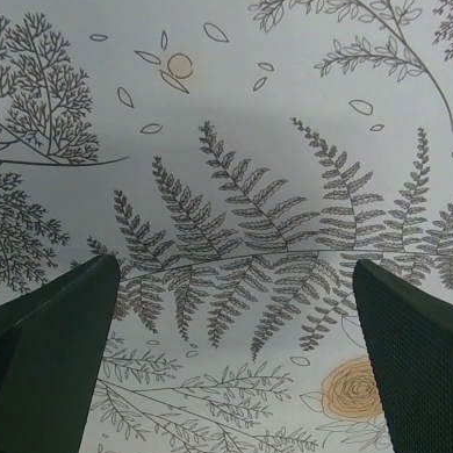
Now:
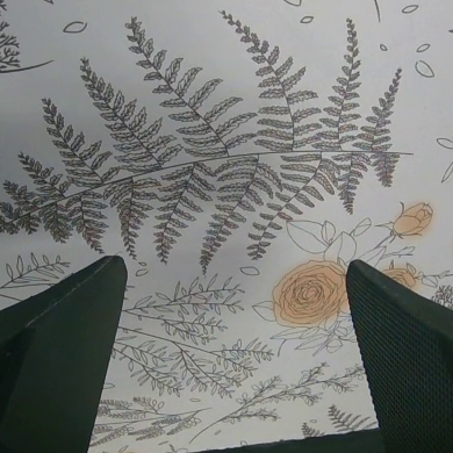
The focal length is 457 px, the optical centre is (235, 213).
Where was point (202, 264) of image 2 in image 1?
[253, 350]
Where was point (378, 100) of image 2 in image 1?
[446, 205]
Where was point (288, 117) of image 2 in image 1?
[351, 218]
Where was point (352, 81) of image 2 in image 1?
[420, 187]
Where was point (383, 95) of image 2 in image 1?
[452, 201]
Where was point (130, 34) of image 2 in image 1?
[202, 136]
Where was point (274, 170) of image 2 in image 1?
[333, 266]
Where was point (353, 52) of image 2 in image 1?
[423, 159]
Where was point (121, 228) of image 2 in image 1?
[176, 311]
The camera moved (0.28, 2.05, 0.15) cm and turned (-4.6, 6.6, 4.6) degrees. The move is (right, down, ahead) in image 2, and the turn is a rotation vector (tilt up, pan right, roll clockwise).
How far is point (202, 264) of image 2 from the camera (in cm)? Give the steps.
Same point in image 1: (253, 350)
Lens distortion: small
With the camera's turn undone = (253, 350) rotated by (4.6, -6.6, -4.6) degrees = (210, 311)
Shift in y = 311 - 264 = 47 px
Pixels from centre = 311 - 213 = 98 px
Depth = (focal length * move down - pixels from centre * move ahead) / shift = (457 * 2.05 - 98 * 0.15) / 47 = (936.85 - 14.7) / 47 = 922.15 / 47 = 19.6 cm
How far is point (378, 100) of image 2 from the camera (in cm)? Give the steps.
Same point in image 1: (446, 205)
Lens distortion: small
With the camera's turn undone = (446, 205) rotated by (4.6, -6.6, -4.6) degrees = (383, 155)
Shift in y = 155 - 100 = 55 px
Pixels from centre = 155 - 213 = -58 px
Depth = (focal length * move down - pixels from centre * move ahead) / shift = (457 * 2.05 - (-58) * 0.15) / 55 = (936.85 - (-8.7)) / 55 = 945.55 / 55 = 17.2 cm
